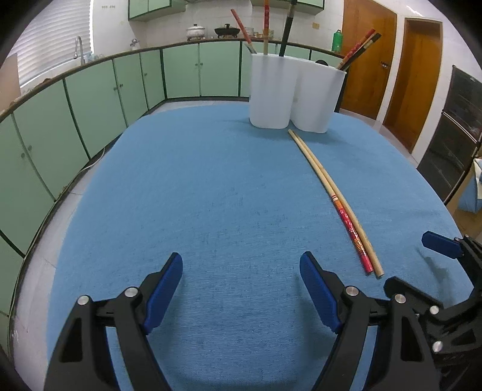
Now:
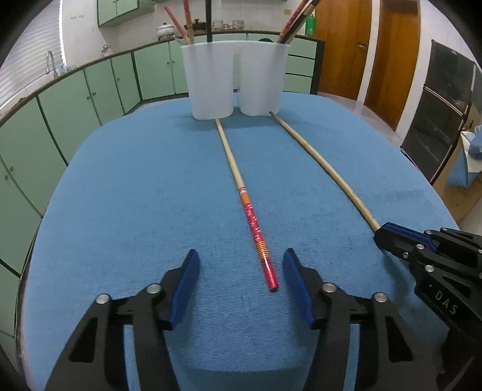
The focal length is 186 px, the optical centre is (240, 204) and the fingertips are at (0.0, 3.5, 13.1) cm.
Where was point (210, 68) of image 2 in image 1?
[278, 80]
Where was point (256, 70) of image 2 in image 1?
[315, 90]
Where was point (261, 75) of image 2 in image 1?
[319, 95]
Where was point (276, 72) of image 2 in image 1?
[331, 94]
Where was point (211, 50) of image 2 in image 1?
[283, 64]
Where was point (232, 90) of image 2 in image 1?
[291, 104]
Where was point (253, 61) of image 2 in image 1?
[314, 81]
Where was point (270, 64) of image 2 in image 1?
[329, 86]
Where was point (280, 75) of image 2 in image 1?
[334, 97]
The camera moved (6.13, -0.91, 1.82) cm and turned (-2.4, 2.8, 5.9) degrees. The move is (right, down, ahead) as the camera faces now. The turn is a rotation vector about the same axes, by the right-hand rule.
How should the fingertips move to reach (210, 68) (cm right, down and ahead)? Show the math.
In image 1: (278, 80)
Lens distortion: too large to triangulate
Depth by eye ≈ 18.8 cm
Right of the camera ≈ -3.9 cm
Down from the camera ≈ -17.5 cm
Offset = (right, down, depth) - fingertips = (-3.9, -17.5, 18.8) - (0.0, 3.5, 13.1) = (-3.9, -21.0, 5.7) cm
Between the fingers? no
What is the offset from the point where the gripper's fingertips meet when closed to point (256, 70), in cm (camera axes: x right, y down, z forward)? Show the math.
In image 1: (315, 90)
Lens distortion: too large to triangulate
Depth by eye ≈ 20.0 cm
Right of the camera ≈ 2.2 cm
Down from the camera ≈ -18.0 cm
Offset = (right, down, depth) - fingertips = (2.2, -18.0, 20.0) - (0.0, 3.5, 13.1) = (2.2, -21.5, 6.9) cm
Between the fingers? no
